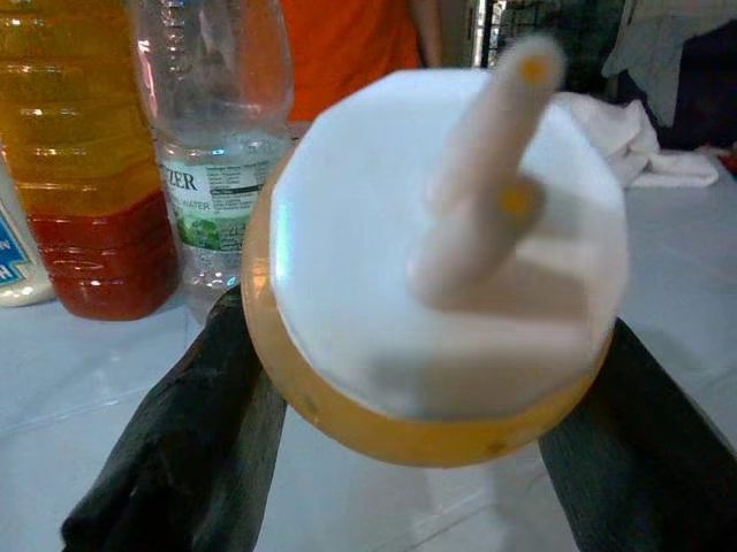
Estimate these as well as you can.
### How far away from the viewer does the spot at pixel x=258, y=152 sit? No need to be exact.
0.18 meters

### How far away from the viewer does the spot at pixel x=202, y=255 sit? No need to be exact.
0.19 meters

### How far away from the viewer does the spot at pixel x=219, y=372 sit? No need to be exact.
0.06 meters

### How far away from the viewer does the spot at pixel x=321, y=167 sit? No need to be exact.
0.06 meters

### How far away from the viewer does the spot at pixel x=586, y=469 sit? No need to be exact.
0.07 meters

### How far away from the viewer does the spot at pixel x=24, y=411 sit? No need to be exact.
0.19 meters

